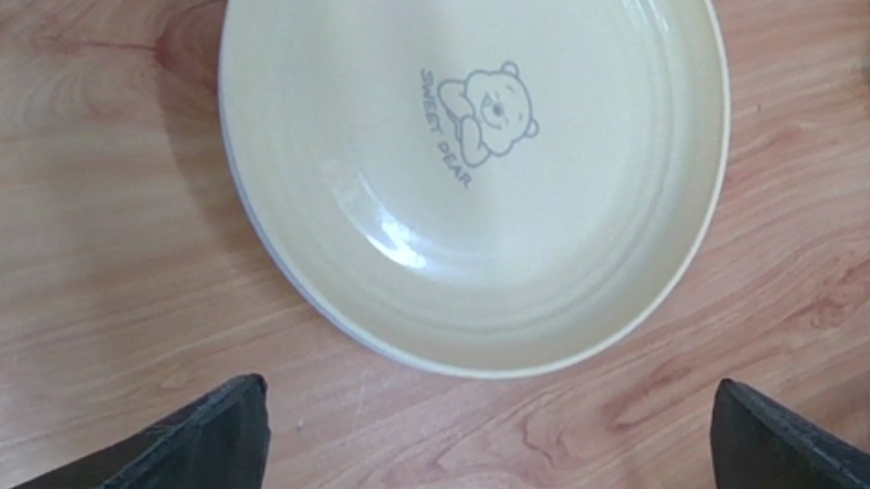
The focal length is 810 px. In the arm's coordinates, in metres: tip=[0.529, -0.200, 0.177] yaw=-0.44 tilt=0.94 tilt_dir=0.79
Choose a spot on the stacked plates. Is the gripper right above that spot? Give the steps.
Stacked plates: pixel (471, 107)
Going straight down, the gripper lands at: (304, 340)
Error right in the picture ~ 0.058 m
Error up in the picture ~ 0.088 m
Picture right, in the arm's axes = (cos(yaw), sin(yaw)) = (cos(-0.44), sin(-0.44)) = (0.905, -0.426)
Picture up, in the arm's axes = (-sin(yaw), cos(yaw)) = (0.426, 0.905)
Move = error right * picture right + error up * picture up = 0.058 * (0.905, -0.426) + 0.088 * (0.426, 0.905) = (0.090, 0.055) m
Goal = tip + move = (0.529, -0.200) + (0.090, 0.055) = (0.619, -0.145) m
Length of the move = sqrt(0.090**2 + 0.055**2) = 0.105 m
Lined up (within 0.02 m)? 0.105 >= 0.02, so no
